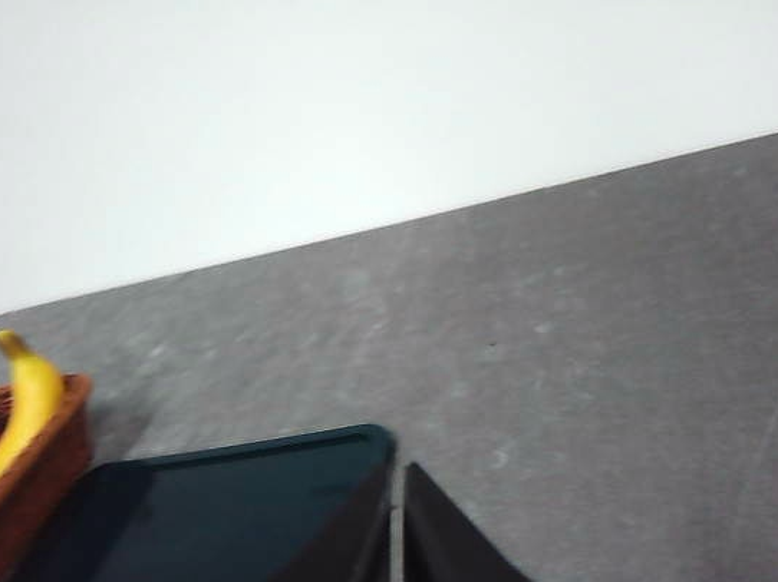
The approach depth from the fingertips to the dark tray at (181, 541) is about 24.4 centimetres.
The lateral move that lines the hand up with the dark tray at (181, 541) is 13.9 centimetres to the left.
The vertical component of the dark tray at (181, 541)'s offset from the gripper axis, in the wrist image, is 21.1 centimetres down.
